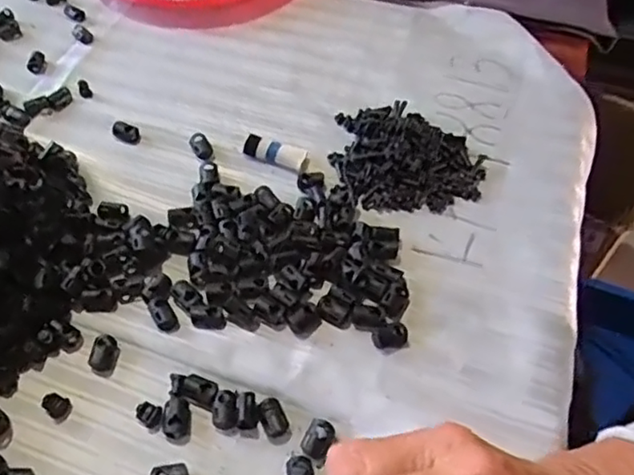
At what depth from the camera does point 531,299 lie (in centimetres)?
38.9

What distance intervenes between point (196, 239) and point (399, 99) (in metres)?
0.206

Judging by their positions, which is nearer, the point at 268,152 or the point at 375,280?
the point at 375,280

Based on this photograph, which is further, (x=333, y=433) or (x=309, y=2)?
(x=309, y=2)

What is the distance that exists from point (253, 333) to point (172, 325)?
0.050m

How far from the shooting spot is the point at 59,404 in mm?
335

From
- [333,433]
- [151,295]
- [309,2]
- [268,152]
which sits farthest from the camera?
[309,2]

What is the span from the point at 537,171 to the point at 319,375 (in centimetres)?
22.4

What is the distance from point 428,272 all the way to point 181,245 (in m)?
0.164

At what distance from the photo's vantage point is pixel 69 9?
1.797 feet

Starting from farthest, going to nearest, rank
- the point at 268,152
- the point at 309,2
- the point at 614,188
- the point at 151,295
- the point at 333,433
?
the point at 614,188 > the point at 309,2 > the point at 268,152 > the point at 151,295 > the point at 333,433

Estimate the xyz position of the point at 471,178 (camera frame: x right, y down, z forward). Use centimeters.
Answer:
(11.1, -4.3, 44.4)

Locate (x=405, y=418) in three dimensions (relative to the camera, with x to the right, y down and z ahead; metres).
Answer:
(0.048, 0.100, 0.344)

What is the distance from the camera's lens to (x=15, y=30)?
1.737ft

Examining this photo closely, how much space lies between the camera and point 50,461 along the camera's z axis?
319 mm

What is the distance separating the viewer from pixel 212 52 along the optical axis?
0.534m

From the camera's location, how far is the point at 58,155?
426 mm

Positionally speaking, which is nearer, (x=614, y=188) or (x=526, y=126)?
(x=526, y=126)

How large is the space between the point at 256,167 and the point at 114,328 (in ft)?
0.526

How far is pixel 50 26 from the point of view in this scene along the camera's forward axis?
53.9 centimetres

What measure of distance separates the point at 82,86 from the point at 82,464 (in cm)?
30.7

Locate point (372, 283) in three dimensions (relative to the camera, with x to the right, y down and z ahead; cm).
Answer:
(3.4, 2.9, 38.3)

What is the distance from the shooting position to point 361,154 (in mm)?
448
